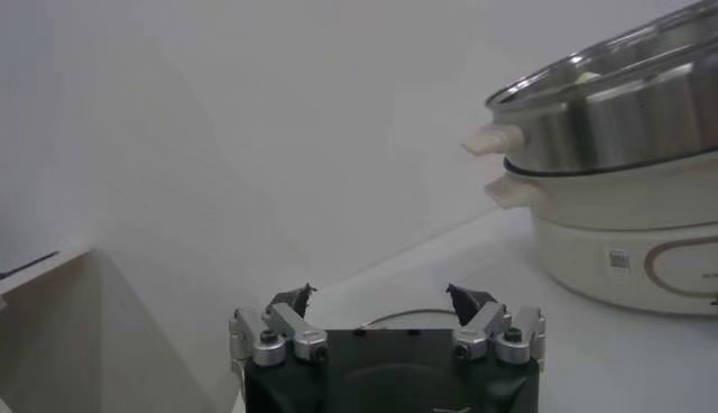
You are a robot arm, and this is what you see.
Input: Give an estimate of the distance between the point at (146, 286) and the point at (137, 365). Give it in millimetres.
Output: 177 millimetres
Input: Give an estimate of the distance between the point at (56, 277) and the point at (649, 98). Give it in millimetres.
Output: 874 millimetres
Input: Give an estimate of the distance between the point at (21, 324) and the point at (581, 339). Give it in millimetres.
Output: 907 millimetres
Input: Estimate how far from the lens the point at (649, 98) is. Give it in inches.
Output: 9.5 inches
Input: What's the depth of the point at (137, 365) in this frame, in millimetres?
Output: 726 millimetres
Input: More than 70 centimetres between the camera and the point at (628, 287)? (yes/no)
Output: no
